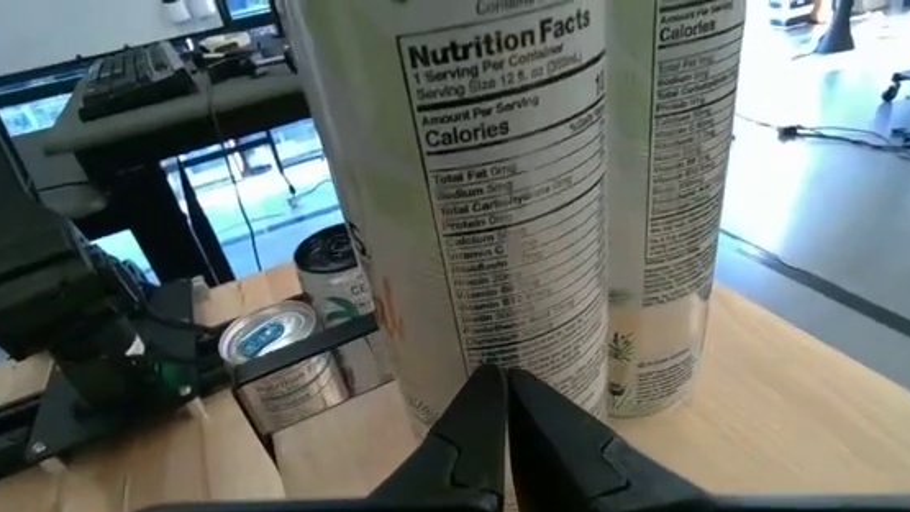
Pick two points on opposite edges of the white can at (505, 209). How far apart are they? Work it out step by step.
Real span: about 5.1 cm
Edge pixels: (345, 211), (606, 208)
Span in the image = sqrt((606 - 345)^2 + (211 - 208)^2) = 261 px
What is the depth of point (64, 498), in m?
0.384
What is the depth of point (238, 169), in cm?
327.8
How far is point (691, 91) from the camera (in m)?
0.129
